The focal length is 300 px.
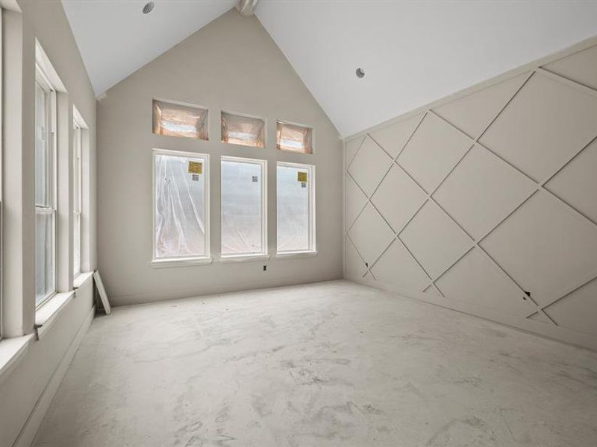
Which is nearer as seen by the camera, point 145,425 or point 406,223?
point 145,425

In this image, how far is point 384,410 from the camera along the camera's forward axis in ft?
5.61

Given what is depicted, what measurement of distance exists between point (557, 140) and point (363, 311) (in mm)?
2545

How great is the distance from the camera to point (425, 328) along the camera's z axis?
9.88ft

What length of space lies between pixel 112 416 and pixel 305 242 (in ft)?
12.5

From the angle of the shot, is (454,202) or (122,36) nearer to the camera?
(122,36)

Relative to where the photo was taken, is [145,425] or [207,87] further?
[207,87]

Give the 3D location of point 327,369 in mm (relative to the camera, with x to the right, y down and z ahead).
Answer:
(212, 1066, 2155)

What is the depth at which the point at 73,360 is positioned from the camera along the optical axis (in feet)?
7.40

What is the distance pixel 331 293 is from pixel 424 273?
132 centimetres

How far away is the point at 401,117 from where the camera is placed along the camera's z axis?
14.0 ft

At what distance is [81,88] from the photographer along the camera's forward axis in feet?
9.05

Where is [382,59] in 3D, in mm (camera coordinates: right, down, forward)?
(1061, -2086, 3772)

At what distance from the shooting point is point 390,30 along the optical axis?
342 centimetres

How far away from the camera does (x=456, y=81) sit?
3.51 m

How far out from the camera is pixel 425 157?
12.9ft

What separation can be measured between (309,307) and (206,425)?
7.19 feet

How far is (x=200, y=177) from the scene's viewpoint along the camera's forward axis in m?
4.24

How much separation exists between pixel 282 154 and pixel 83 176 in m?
2.72

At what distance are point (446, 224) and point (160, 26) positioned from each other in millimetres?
4060

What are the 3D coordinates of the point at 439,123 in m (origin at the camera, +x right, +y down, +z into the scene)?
(1.79, -1.27, 3.78)

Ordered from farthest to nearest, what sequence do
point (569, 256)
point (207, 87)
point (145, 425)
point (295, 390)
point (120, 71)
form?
1. point (207, 87)
2. point (120, 71)
3. point (569, 256)
4. point (295, 390)
5. point (145, 425)

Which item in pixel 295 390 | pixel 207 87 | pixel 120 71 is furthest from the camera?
pixel 207 87
